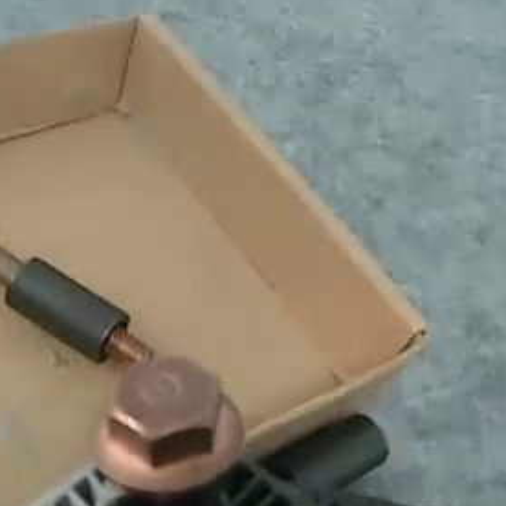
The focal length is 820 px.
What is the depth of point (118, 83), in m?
0.28
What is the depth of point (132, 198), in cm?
27.4
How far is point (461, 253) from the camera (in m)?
0.29
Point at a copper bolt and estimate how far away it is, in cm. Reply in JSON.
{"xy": [169, 435], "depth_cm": 11.2}
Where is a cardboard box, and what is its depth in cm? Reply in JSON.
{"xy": [101, 147], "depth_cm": 28.1}
